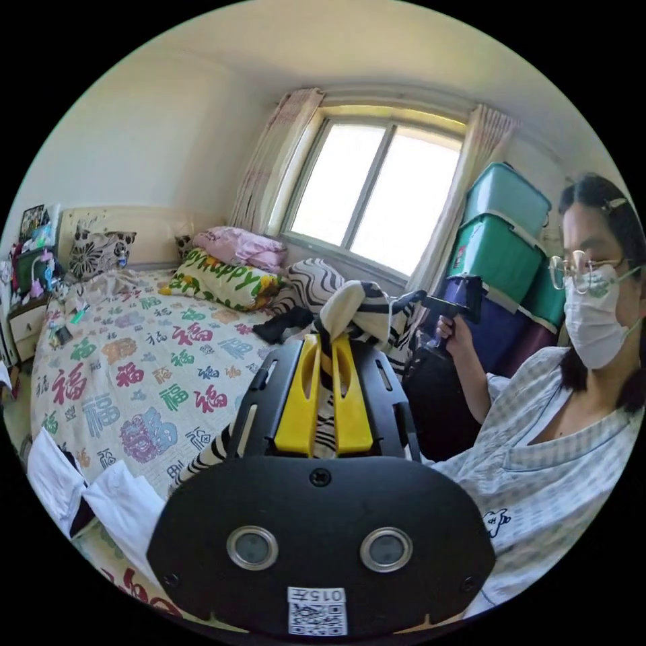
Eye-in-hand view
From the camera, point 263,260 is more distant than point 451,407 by 0.67 meters.
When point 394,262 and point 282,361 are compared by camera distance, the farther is point 394,262.
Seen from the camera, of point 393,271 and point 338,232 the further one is point 338,232.
